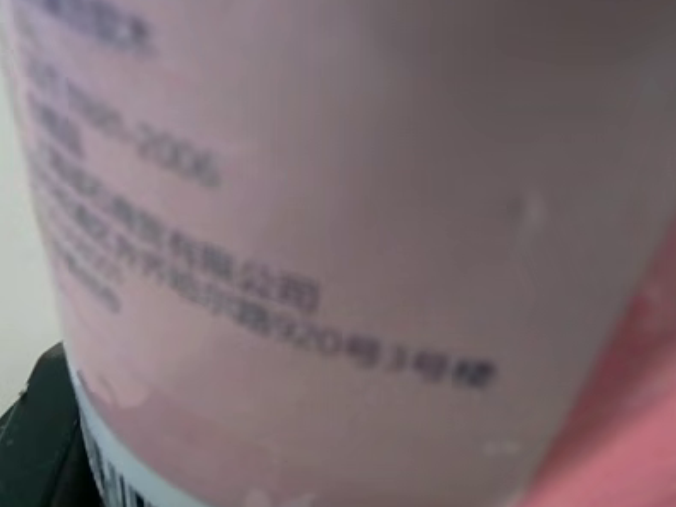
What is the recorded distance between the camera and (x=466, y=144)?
1.67 inches

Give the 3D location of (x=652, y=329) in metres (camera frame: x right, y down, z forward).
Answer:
(0.024, 0.006, 0.053)

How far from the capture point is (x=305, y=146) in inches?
1.68

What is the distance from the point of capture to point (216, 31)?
0.041 metres

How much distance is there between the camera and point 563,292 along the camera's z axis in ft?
0.159

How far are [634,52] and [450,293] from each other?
1.9cm

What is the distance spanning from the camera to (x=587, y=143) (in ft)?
0.144

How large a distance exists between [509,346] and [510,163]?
14 mm

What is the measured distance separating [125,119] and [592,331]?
37 mm

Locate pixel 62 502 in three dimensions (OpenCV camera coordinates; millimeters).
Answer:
(-25, 23, 59)

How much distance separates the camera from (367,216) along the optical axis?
1.73 inches

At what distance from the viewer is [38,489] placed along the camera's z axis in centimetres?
5.9

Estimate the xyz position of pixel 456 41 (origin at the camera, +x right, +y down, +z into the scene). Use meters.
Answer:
(0.007, -0.012, 0.040)

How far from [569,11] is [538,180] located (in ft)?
0.034

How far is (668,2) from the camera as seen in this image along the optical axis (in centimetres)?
4.1

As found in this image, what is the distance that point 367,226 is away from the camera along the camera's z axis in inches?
1.74

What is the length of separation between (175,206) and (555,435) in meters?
0.035
